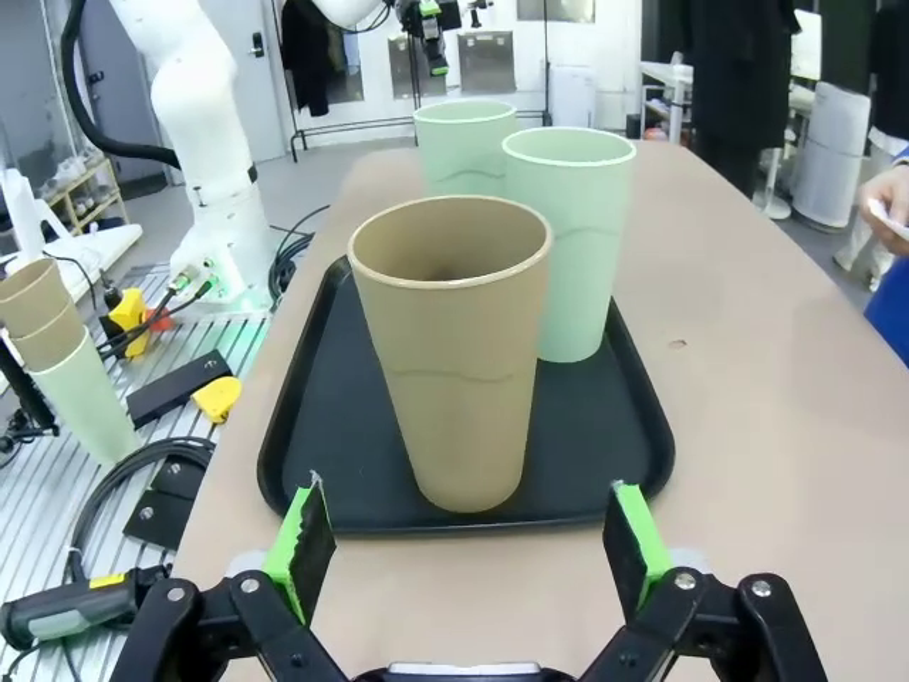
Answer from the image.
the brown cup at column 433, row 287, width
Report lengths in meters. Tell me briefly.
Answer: Best guess: 0.071 m.
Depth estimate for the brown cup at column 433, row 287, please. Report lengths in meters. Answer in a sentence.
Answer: The depth is 0.179 m.
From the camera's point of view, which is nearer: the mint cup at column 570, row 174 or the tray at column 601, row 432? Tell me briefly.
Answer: The mint cup, it seems.
